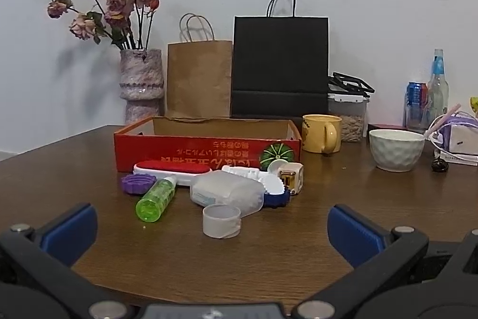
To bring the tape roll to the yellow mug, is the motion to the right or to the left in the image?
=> right
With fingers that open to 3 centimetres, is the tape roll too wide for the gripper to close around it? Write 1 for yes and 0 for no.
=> 1
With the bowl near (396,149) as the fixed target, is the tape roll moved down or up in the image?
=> up
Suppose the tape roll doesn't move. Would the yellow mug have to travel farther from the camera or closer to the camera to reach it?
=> closer
